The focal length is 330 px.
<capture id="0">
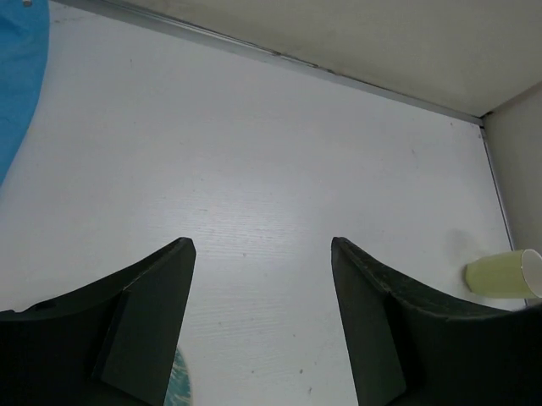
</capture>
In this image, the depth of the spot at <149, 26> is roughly 48.8 cm.
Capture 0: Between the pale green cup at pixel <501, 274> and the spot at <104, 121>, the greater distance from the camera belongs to the pale green cup at pixel <501, 274>.
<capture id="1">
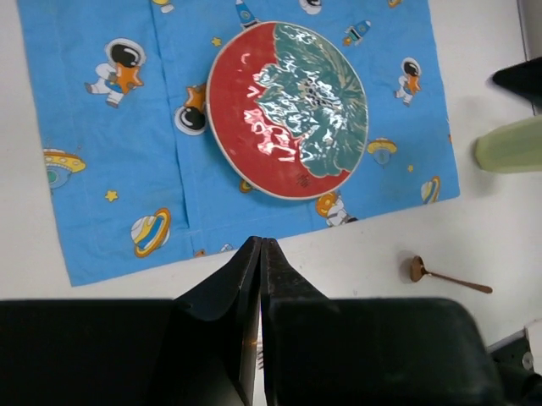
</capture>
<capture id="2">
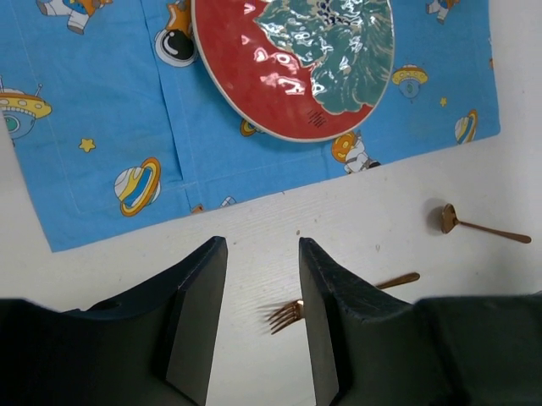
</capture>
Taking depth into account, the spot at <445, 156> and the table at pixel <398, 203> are 9.6 cm apart.
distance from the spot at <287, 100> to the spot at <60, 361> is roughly 31.7 cm
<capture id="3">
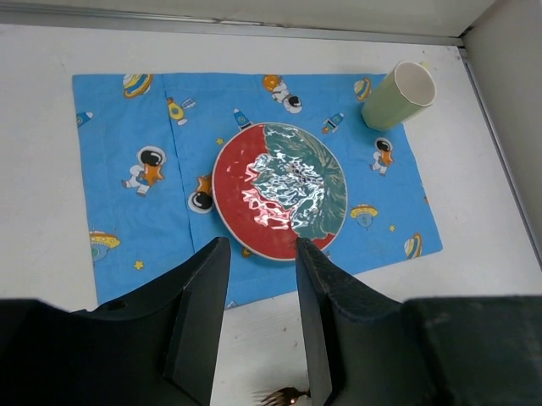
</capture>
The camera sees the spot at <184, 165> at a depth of 48.1 cm.
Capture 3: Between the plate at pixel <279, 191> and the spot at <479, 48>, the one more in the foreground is the plate at pixel <279, 191>.
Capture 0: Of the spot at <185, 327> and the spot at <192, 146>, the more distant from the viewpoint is the spot at <192, 146>.
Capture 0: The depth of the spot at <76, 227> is 37.3 cm.
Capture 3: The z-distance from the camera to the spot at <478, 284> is 61.2 cm.
